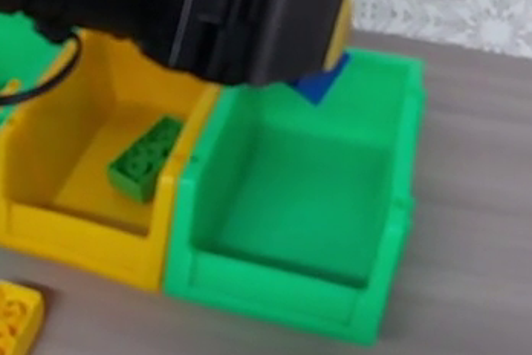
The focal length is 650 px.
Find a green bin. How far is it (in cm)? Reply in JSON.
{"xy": [294, 190], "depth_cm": 43.1}
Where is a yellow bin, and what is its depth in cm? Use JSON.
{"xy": [69, 126], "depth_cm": 44.3}
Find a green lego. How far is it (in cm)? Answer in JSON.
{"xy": [136, 169], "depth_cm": 43.0}
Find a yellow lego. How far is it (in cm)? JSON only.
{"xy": [0, 335], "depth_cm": 35.5}
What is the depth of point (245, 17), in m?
0.263
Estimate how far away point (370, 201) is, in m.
0.420
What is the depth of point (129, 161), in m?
0.431
